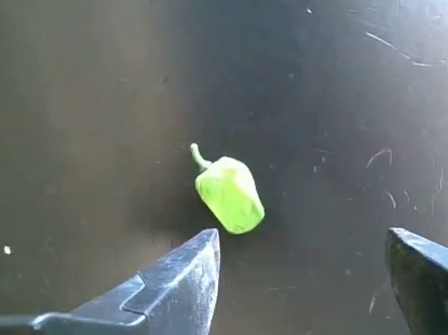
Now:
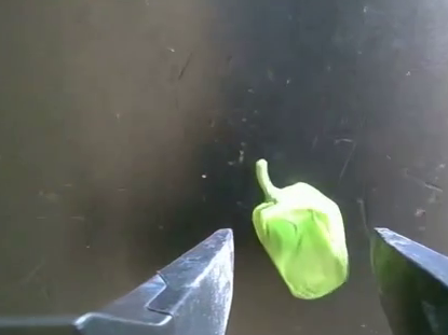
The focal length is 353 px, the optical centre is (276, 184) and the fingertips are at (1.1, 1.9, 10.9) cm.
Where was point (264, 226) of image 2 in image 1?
[198, 185]
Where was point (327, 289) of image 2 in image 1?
[251, 225]
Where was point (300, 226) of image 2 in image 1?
[221, 181]
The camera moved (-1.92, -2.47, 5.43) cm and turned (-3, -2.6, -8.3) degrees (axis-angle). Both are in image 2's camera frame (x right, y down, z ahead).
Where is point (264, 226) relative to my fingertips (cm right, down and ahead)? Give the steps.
Match in image 1: (198, 185)
Lens distortion: small
Without the rotation = (198, 185) rotated by (3, 2.6, 8.3) degrees = (216, 157)
Disparity in y = 157 - 226 = -69 px
Pixels from centre = 157 - 184 = -27 px
Depth = (focal length · move down - pixels from centre · move ahead) / disparity = (353 · (-2.47) - (-27) · 5.43) / (-69) = (-871.91 - (-146.61)) / (-69) = -725.3 / (-69) = 10.5 cm
Right of the camera = (x - centre x) · depth / focal length = (264 - 276) · 10.5 / 353 = -0.4 cm
Down from the camera = (y - centre y) · depth / focal length = (226 - 184) · 10.5 / 353 = 1.2 cm
Offset = (right, down, depth) - fingertips = (-0.4, 1.2, 10.5) - (1.1, 1.9, 10.9) = (-1.5, -0.7, -0.4) cm
Between the fingers? yes
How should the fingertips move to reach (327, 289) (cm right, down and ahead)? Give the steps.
Match in image 1: (251, 225)
Lens distortion: small
Without the rotation = (251, 225) rotated by (3, 2.6, 8.3) degrees = (263, 203)
Disparity in y = 203 - 289 = -86 px
Pixels from centre = 203 - 184 = 19 px
Depth = (focal length · move down - pixels from centre · move ahead) / disparity = (353 · (-2.47) - 19 · 5.43) / (-86) = (-871.91 - 103.17) / (-86) = -975.08 / (-86) = 11.3 cm
Right of the camera = (x - centre x) · depth / focal length = (327 - 276) · 11.3 / 353 = 1.6 cm
Down from the camera = (y - centre y) · depth / focal length = (289 - 184) · 11.3 / 353 = 3.4 cm
Offset = (right, down, depth) - fingertips = (1.6, 3.4, 11.3) - (1.1, 1.9, 10.9) = (0.5, 1.5, 0.4) cm
Between the fingers? maybe
